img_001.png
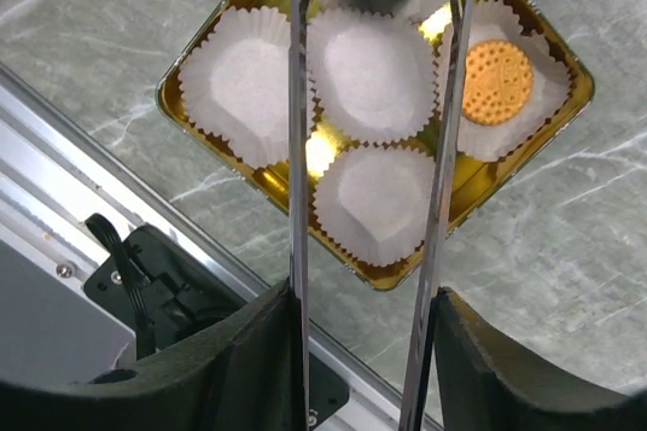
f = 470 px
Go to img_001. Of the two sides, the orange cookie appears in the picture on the right.
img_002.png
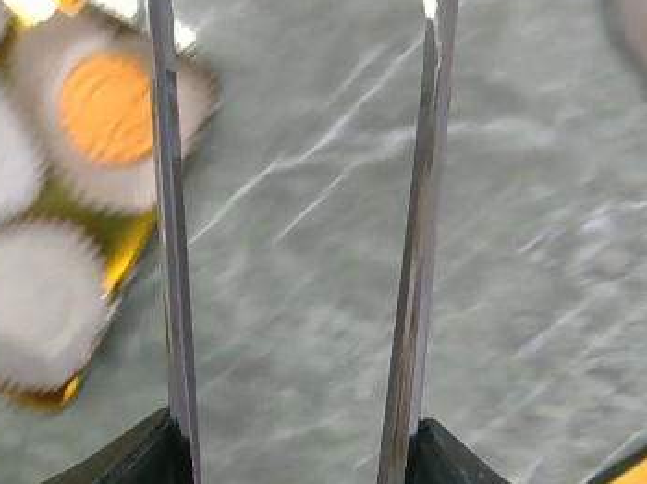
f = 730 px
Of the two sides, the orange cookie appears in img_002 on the left.
